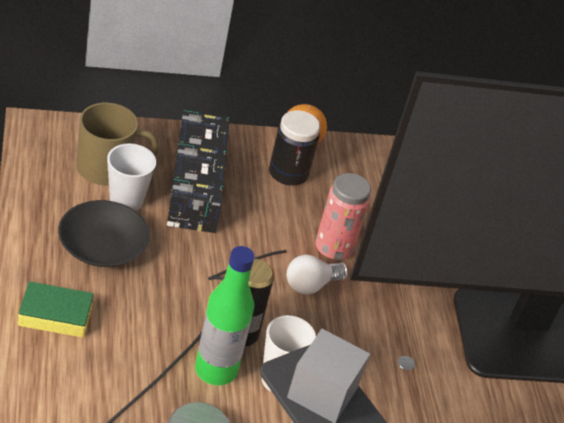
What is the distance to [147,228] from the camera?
1.827 m

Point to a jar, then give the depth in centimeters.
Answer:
[343,216], 182.3 centimeters

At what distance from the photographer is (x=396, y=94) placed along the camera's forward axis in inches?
140.44

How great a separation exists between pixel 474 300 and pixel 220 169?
0.436 meters

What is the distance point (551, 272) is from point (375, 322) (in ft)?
0.869

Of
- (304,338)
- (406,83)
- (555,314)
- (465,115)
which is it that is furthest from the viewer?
(406,83)

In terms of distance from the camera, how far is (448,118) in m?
1.528

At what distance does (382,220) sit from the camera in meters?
1.650

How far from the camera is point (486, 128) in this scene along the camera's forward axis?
1543 millimetres

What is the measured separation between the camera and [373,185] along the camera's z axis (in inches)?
80.00

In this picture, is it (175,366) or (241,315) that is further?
(175,366)

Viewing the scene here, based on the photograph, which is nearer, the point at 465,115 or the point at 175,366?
the point at 465,115

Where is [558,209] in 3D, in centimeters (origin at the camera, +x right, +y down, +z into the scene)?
(37.1, -0.3, 165.4)

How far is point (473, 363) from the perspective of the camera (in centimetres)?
178.1

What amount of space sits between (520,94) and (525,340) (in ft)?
1.547

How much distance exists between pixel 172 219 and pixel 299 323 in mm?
312

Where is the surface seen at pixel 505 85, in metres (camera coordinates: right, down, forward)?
(0.272, -0.153, 1.497)

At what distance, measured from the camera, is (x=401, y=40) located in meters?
3.763
